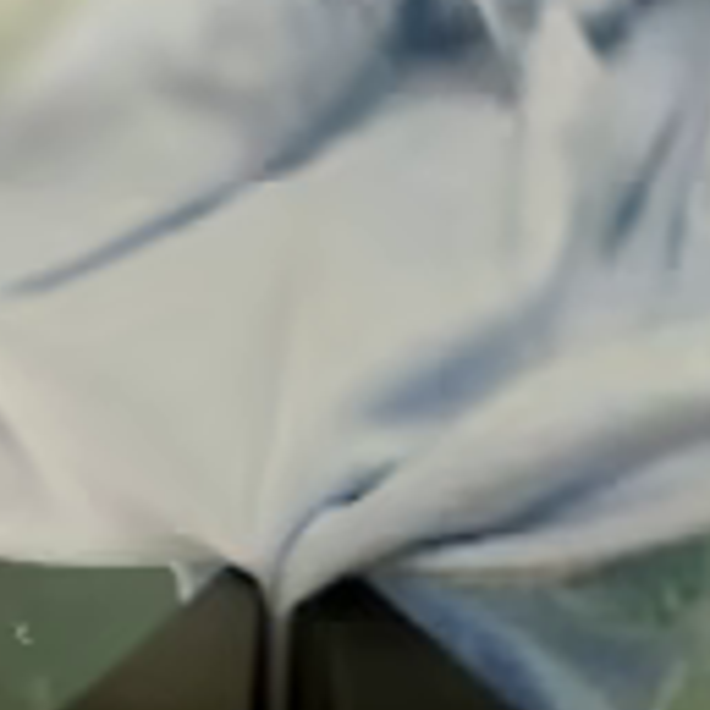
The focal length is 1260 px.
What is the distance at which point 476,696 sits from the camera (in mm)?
142

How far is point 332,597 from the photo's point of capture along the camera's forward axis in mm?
172

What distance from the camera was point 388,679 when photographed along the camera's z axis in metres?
0.14

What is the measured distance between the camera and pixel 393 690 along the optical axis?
14.2 centimetres

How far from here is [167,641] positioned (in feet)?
0.51
